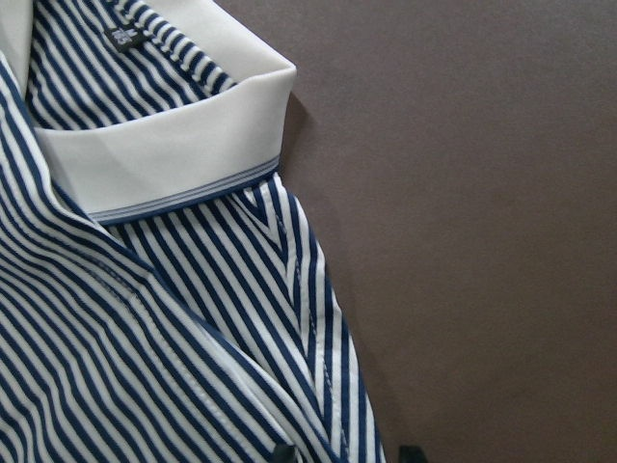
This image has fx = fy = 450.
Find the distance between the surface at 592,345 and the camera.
From where the picture was taken, the surface at 592,345 is about 6.2 inches away.
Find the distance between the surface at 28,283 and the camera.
From where the picture was taken, the surface at 28,283 is about 7.1 inches away.
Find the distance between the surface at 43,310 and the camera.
From where the picture was taken, the surface at 43,310 is about 7.0 inches away.
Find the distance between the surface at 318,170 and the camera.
From where the picture was taken, the surface at 318,170 is about 7.1 inches away.
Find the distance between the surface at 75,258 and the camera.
From where the picture was taken, the surface at 75,258 is about 6.8 inches away.
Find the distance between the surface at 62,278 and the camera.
From where the picture was taken, the surface at 62,278 is about 6.9 inches away.
